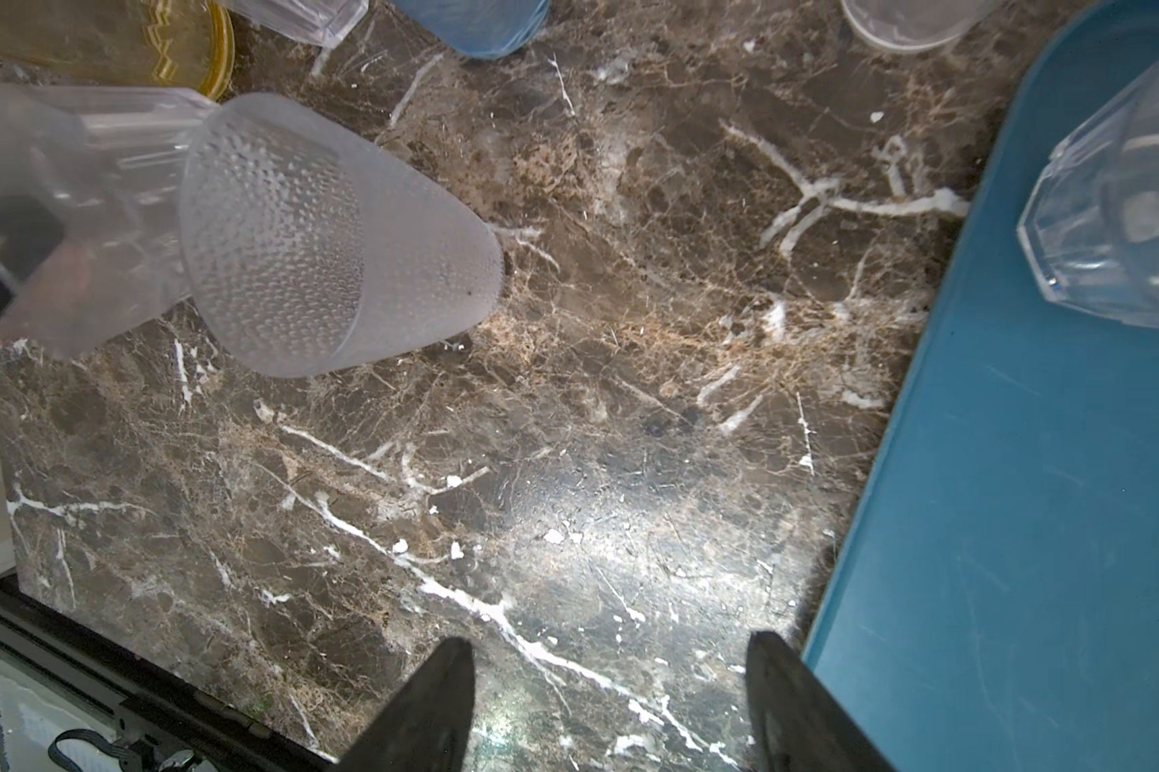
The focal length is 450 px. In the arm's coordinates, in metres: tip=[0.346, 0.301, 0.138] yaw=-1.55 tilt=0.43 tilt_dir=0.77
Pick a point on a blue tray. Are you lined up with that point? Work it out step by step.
Blue tray: pixel (1036, 635)
Spot straight below the gripper: (691, 476)
Gap right in the picture ≈ 0.137 m
Gap up in the picture ≈ -0.046 m
Picture right, in the arm's axes = (cos(yaw), sin(yaw)) = (cos(-1.55), sin(-1.55)) = (0.021, -1.000)
Picture up, in the arm's axes = (-sin(yaw), cos(yaw)) = (1.000, 0.021)
Move = gap right × picture right + gap up × picture up = 0.137 × (0.021, -1.000) + (-0.046) × (1.000, 0.021) = (-0.043, -0.138) m
Target = tip + move = (0.346, 0.301) + (-0.043, -0.138) = (0.303, 0.163) m
Length of the move = √((-0.043)² + (-0.138)²) = 0.145 m
Lined up (within 0.02 m)? 0.145 ≥ 0.02, so no
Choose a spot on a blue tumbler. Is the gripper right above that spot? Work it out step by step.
Blue tumbler: pixel (484, 29)
Spot straight below the gripper: (691, 476)
Gap right in the picture ≈ -0.085 m
Gap up in the picture ≈ 0.176 m
Picture right, in the arm's axes = (cos(yaw), sin(yaw)) = (cos(-1.55), sin(-1.55)) = (0.021, -1.000)
Picture up, in the arm's axes = (-sin(yaw), cos(yaw)) = (1.000, 0.021)
Move = gap right × picture right + gap up × picture up = -0.085 × (0.021, -1.000) + 0.176 × (1.000, 0.021) = (0.174, 0.089) m
Target = tip + move = (0.346, 0.301) + (0.174, 0.089) = (0.520, 0.390) m
Length of the move = √(0.174² + 0.089²) = 0.195 m
Lined up (within 0.02 m)? 0.195 ≥ 0.02, so no
